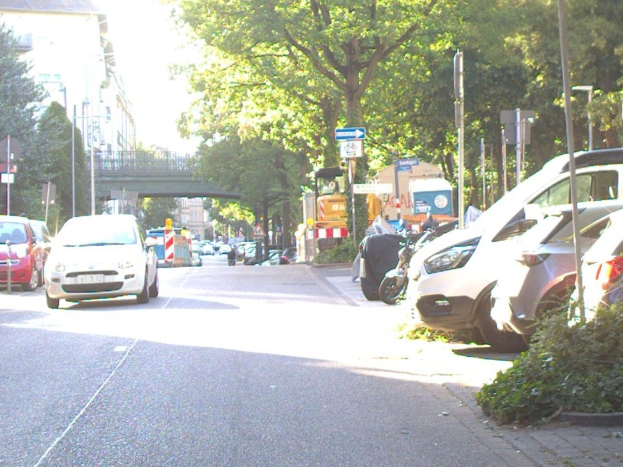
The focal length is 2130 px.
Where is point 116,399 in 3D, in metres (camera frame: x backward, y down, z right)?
(-17.43, 1.35, -1.60)

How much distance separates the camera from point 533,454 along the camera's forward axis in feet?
44.1

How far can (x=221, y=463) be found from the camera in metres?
12.9

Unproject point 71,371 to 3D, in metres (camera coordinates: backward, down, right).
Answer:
(-20.55, 1.32, -2.32)

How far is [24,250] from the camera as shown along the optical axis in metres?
42.1

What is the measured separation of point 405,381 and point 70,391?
10.0ft

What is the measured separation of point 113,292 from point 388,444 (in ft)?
69.4

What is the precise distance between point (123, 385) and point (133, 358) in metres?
3.24

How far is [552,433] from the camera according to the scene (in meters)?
14.4

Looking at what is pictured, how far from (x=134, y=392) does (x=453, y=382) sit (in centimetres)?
292

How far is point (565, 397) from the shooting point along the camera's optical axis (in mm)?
14628

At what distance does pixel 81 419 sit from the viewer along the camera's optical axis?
15.7m

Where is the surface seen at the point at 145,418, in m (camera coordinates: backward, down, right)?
(-15.76, 1.36, -1.23)

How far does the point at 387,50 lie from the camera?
2338 inches

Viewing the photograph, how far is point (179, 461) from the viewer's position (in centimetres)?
1304

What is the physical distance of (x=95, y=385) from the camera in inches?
744

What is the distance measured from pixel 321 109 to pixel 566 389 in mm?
54005

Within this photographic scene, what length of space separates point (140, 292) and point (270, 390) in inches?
660
